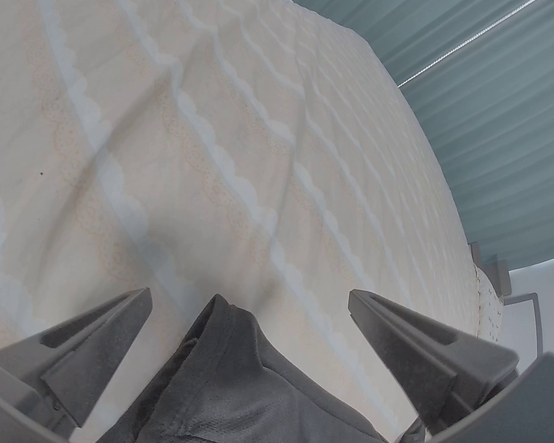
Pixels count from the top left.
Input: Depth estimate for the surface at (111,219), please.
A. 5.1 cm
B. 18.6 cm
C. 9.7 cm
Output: C. 9.7 cm
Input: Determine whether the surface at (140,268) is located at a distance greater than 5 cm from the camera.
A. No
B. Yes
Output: B. Yes
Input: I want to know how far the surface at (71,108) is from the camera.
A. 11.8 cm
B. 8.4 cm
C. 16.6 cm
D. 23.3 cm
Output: B. 8.4 cm
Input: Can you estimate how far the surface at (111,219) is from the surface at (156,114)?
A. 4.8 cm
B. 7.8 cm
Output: B. 7.8 cm
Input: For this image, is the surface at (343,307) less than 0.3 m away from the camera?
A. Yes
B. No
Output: A. Yes
